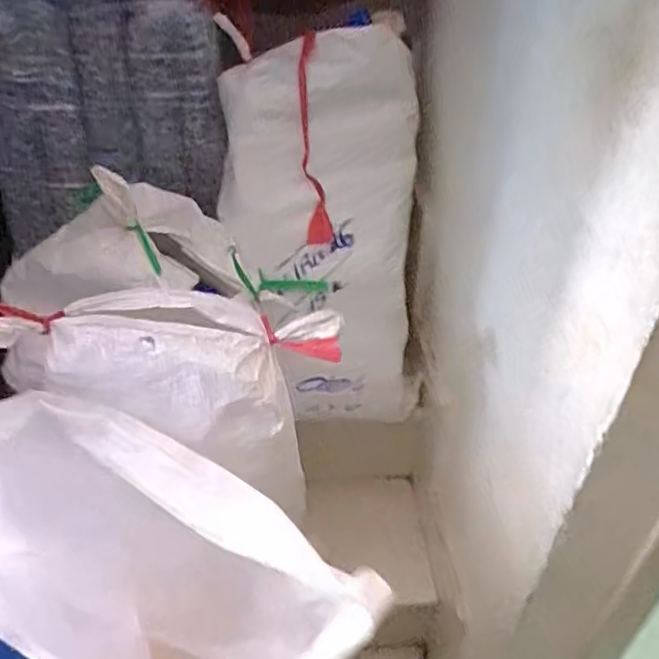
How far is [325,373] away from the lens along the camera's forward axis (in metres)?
0.90

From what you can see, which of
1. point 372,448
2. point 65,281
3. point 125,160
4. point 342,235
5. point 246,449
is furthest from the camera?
point 372,448

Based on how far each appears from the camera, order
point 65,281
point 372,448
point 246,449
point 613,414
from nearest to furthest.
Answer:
1. point 613,414
2. point 246,449
3. point 65,281
4. point 372,448

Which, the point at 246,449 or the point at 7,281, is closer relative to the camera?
the point at 246,449

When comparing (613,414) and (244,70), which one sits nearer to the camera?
(613,414)

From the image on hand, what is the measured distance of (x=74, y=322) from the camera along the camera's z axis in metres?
0.61

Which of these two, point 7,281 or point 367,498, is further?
point 367,498

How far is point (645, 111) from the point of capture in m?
0.42

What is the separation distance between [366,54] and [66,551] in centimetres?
75.5

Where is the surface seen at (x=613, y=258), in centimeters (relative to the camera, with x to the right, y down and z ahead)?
(21.2, -5.3, 45.8)

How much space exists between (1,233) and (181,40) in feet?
1.53

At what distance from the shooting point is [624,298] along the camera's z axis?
0.45m

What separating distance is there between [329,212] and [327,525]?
23.70 inches

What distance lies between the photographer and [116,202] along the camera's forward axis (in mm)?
718

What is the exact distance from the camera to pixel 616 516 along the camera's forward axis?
0.56m

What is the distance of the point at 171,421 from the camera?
0.62 metres

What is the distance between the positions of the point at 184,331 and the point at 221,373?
57mm

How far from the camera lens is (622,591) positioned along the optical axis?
657mm

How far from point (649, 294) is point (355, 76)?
620mm

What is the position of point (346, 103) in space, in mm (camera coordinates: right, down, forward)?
(26, -335, 911)

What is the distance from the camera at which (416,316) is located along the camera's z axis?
1.05m

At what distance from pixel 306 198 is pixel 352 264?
0.12 m

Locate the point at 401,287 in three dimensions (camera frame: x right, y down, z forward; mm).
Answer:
(108, -63, 922)
